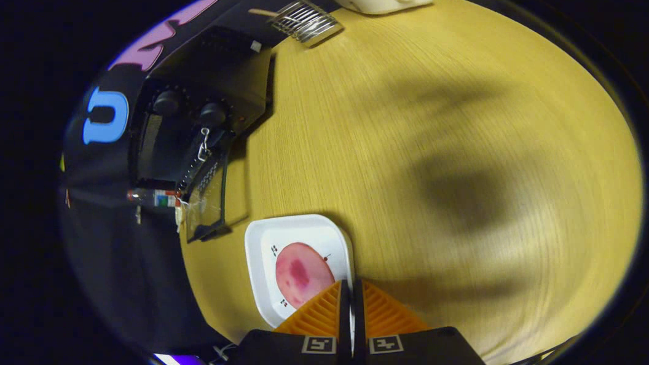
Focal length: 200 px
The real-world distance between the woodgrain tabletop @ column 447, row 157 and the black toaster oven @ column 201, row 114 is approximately 27.8cm.
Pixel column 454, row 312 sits 10.2cm from the camera.
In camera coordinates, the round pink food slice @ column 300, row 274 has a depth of 18.2cm.
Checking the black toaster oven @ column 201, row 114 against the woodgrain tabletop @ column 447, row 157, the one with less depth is the woodgrain tabletop.
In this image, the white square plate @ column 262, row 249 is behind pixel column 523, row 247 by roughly 14.9cm.
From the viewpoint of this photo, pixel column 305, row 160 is 22.5cm away.
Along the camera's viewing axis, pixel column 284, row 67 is 29.4cm out.
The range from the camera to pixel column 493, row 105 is 11.1cm.
